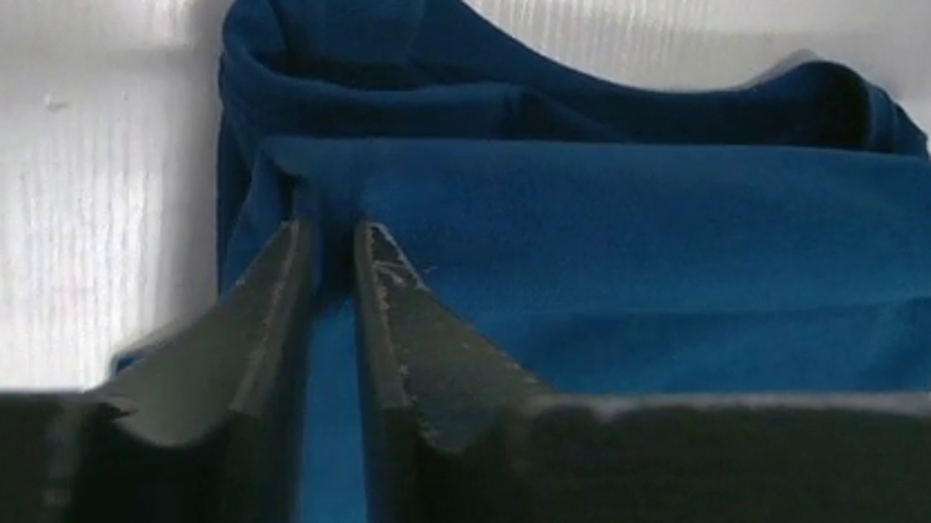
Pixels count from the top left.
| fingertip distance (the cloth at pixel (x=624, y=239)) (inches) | 2.9 |
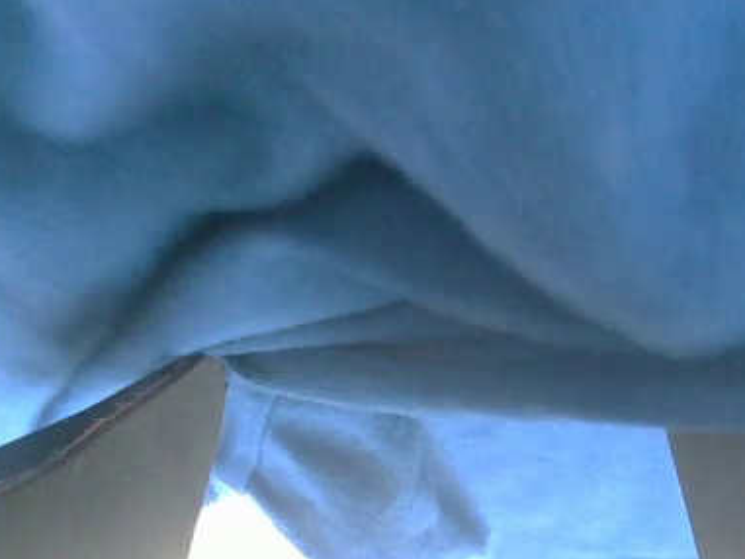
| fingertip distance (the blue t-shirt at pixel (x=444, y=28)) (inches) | 3.0 |
